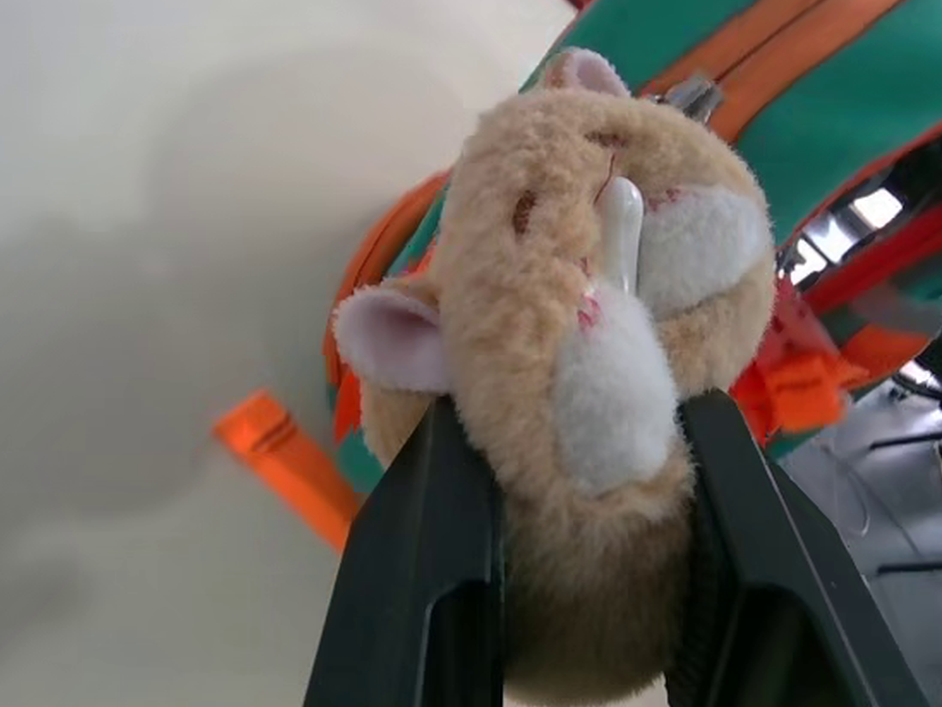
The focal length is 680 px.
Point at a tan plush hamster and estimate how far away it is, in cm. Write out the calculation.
Location: (572, 309)
Edges: (333, 314), (676, 411)
Apparent span = sqrt((676 - 333)**2 + (411 - 314)**2) = 356 px
Physical span ~ 3.9 cm
Distance = focal length * physical span / apparent span = 680 * 3.9 / 356 = 7.4 cm
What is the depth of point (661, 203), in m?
0.086
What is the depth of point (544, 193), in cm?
7.7
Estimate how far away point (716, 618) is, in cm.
6.1
